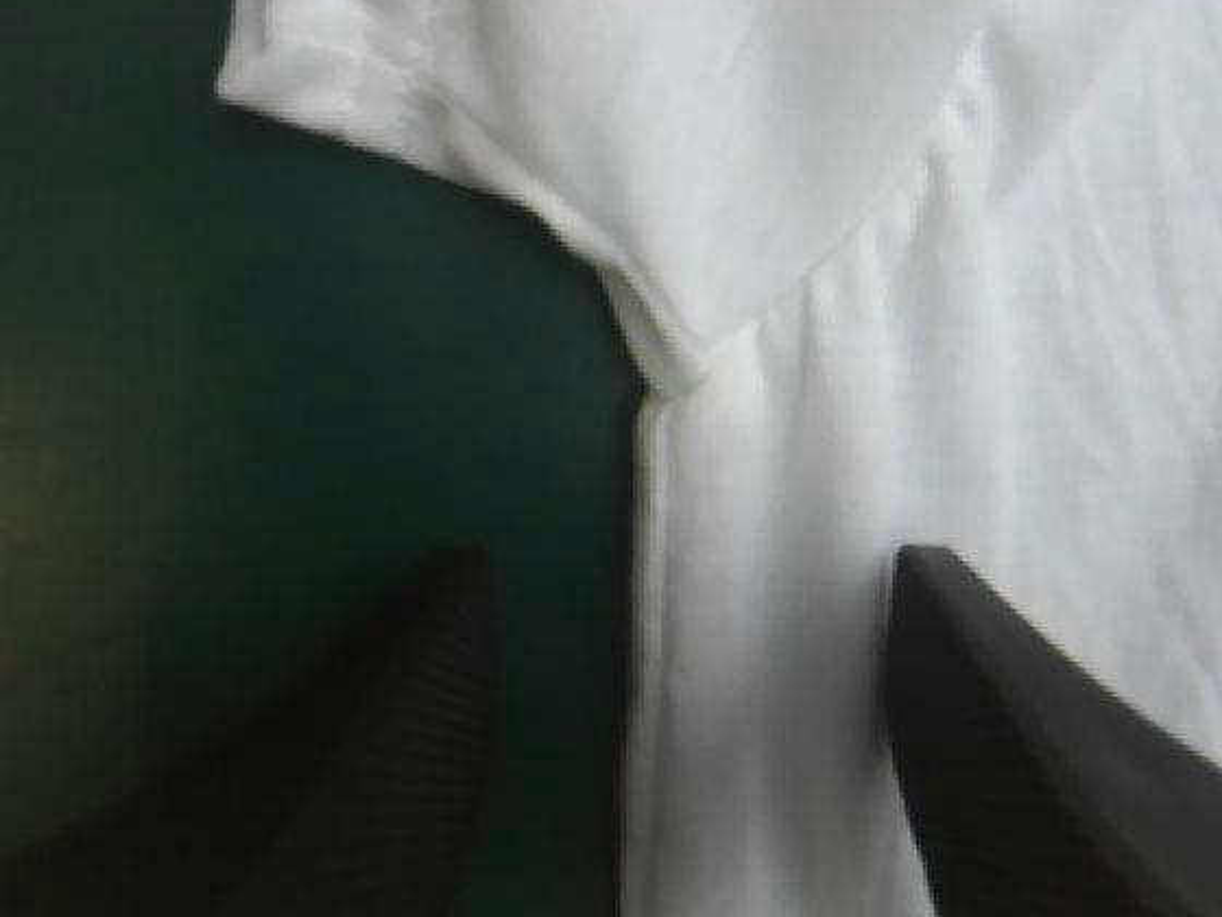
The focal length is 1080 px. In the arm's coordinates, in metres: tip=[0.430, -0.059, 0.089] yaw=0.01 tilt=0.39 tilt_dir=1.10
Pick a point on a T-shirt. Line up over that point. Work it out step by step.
T-shirt: pixel (972, 184)
Spot straight below the gripper: (701, 619)
Gap right in the image: about 0.036 m
Gap up in the image: about 0.049 m
Image right, in the arm's axes = (cos(yaw), sin(yaw)) = (cos(0.01), sin(0.01)) = (1.000, 0.010)
Image up, in the arm's axes = (-sin(yaw), cos(yaw)) = (-0.010, 1.000)
Move = gap right * image right + gap up * image up = 0.036 * (1.000, 0.010) + 0.049 * (-0.010, 1.000) = (0.036, 0.049) m
Target = tip + move = (0.430, -0.059) + (0.036, 0.049) = (0.466, -0.010) m
Length of the move = sqrt(0.036^2 + 0.049^2) = 0.061 m
Already lined up (within 0.02 m)? 0.061 >= 0.02, so no
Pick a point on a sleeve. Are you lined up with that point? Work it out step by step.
Sleeve: pixel (690, 64)
Spot straight below the gripper: (701, 619)
Gap right in the image: about 0.002 m
Gap up in the image: about 0.063 m
Image right, in the arm's axes = (cos(yaw), sin(yaw)) = (cos(0.01), sin(0.01)) = (1.000, 0.010)
Image up, in the arm's axes = (-sin(yaw), cos(yaw)) = (-0.010, 1.000)
Move = gap right * image right + gap up * image up = 0.002 * (1.000, 0.010) + 0.063 * (-0.010, 1.000) = (0.001, 0.063) m
Target = tip + move = (0.430, -0.059) + (0.001, 0.063) = (0.431, 0.004) m
Length of the move = sqrt(0.001^2 + 0.063^2) = 0.063 m
Lined up (within 0.02 m)? 0.063 >= 0.02, so no
